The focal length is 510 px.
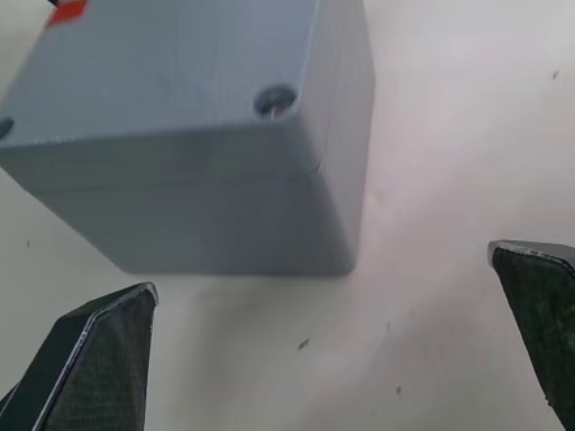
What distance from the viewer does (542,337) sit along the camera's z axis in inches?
3.29

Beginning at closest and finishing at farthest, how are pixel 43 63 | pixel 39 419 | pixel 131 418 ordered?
pixel 39 419 < pixel 131 418 < pixel 43 63

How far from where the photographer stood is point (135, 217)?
4.64 inches

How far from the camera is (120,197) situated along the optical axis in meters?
0.112

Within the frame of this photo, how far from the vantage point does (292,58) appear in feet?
0.306

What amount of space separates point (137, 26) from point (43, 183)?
4.0cm

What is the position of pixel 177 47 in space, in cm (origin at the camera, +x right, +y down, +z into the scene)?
(-2.2, -3.4, 10.5)

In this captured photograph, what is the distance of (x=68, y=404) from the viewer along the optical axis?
64 mm

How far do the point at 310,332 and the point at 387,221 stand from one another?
0.037 meters

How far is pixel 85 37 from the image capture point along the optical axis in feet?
0.386

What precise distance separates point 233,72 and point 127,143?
0.023 metres

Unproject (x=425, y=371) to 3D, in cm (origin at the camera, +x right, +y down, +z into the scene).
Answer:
(3.1, 3.5, 11.1)

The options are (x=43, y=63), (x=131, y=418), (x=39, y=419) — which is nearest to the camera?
(x=39, y=419)

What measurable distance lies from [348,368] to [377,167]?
5.9cm

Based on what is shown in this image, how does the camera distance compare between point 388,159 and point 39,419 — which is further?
point 388,159

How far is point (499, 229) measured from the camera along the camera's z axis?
12.8 cm

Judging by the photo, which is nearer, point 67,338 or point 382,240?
point 67,338

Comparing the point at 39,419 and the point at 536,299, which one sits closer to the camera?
the point at 39,419

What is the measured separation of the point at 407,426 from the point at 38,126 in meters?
0.098

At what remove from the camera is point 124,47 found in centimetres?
11.0

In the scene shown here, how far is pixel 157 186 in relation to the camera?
10.6 centimetres

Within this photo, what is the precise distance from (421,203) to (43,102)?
0.094 meters

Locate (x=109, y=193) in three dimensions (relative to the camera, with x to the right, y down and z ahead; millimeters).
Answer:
(-39, -5, 111)
